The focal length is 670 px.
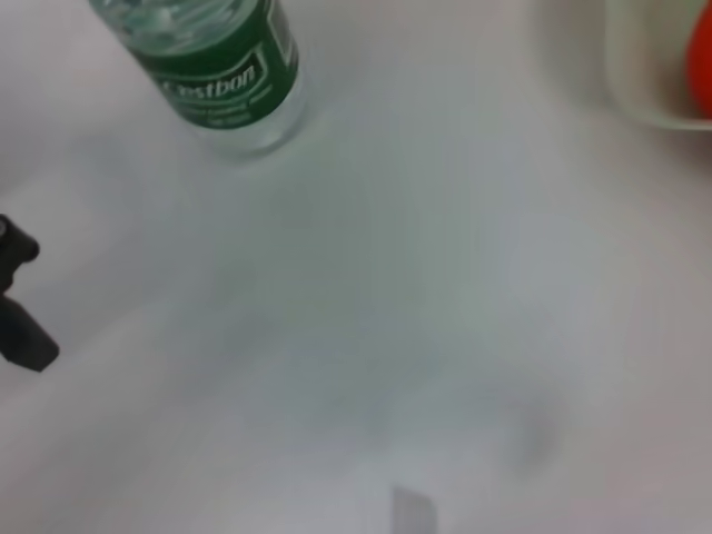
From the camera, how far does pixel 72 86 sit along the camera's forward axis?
32.4 cm

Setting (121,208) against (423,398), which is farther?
(121,208)

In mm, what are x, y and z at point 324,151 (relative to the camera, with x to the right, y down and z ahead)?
(-17, -52, 298)

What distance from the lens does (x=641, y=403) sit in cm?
25.1

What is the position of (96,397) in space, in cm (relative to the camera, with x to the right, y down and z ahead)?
(-10.9, 5.3, 27.8)

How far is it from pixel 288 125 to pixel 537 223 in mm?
112

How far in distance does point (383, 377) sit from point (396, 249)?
0.054 metres

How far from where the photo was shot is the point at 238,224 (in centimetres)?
29.3

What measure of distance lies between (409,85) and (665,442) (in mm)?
179

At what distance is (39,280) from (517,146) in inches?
8.45

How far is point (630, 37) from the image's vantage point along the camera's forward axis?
26.7 centimetres

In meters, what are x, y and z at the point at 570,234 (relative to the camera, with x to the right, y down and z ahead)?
(0.084, -0.014, 0.274)

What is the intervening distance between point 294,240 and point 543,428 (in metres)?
0.125

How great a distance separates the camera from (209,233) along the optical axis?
0.293 m

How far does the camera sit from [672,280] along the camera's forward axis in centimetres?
26.3

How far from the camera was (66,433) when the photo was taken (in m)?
0.275

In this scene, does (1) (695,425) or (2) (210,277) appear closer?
(1) (695,425)

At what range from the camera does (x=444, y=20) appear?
31.0cm

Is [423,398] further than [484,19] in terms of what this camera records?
No

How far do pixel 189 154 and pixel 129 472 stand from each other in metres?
0.138

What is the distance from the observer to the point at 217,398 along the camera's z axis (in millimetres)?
272
